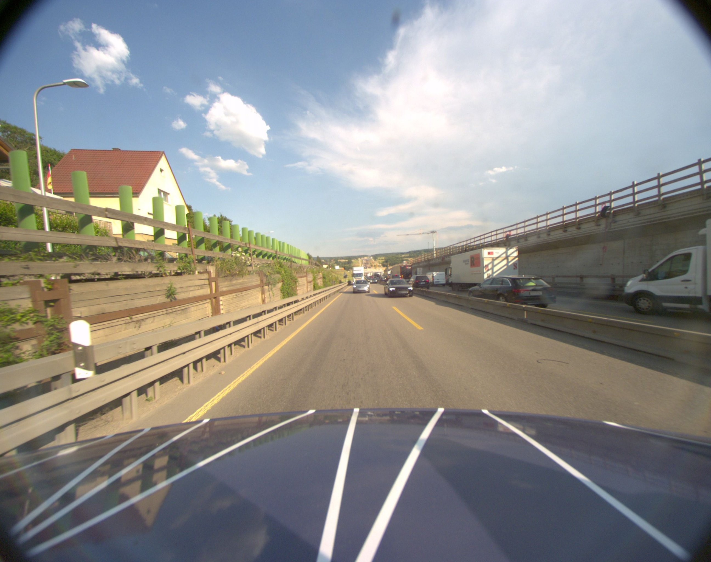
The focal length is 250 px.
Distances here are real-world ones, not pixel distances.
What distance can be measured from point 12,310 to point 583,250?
2529 centimetres

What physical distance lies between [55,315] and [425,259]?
59933mm

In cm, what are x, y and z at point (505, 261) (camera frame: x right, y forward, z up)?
(1051, 1763, 154)

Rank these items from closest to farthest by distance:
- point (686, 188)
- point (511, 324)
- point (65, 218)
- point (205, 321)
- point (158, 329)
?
point (65, 218), point (158, 329), point (205, 321), point (511, 324), point (686, 188)

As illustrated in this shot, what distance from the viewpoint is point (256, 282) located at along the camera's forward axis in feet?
28.1

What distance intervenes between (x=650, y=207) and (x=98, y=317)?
21495 mm

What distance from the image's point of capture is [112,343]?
11.6 feet

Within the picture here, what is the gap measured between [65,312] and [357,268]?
52.3 m

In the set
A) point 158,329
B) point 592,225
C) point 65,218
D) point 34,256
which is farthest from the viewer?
point 592,225

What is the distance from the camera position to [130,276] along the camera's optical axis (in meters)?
4.12

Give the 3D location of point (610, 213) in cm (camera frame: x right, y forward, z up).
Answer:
(1501, 1480, 417)

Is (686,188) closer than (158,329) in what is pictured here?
No

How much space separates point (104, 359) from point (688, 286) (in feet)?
42.9

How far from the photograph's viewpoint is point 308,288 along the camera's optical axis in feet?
59.5

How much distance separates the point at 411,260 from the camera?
74.8 meters

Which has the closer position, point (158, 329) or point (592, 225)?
point (158, 329)

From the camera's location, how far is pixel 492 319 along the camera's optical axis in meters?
9.15

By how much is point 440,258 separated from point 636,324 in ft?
134

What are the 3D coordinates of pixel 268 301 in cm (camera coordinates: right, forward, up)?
(-341, 967, -68)

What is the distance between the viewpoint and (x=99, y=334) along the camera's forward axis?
3438 mm

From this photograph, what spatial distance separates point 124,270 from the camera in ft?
13.7

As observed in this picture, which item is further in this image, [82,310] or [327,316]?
[327,316]

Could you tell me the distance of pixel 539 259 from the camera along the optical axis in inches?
882
